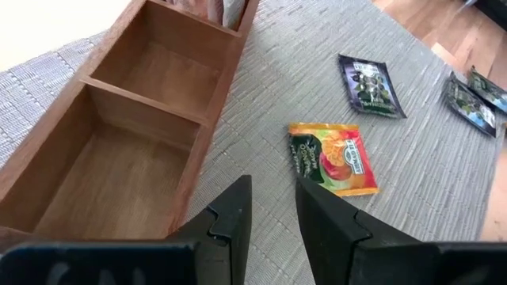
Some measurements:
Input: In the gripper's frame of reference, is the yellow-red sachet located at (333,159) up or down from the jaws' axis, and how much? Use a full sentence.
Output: The gripper's vertical error to the yellow-red sachet located at (333,159), expressed in its own frame, is 2.9 cm down.
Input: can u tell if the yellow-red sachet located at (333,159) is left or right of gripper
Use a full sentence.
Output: Measured against the claw, the yellow-red sachet located at (333,159) lies right.
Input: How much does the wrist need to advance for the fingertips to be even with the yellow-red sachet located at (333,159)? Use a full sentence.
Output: Along where the gripper points, the separation between its tips and the yellow-red sachet located at (333,159) is 10.0 cm.
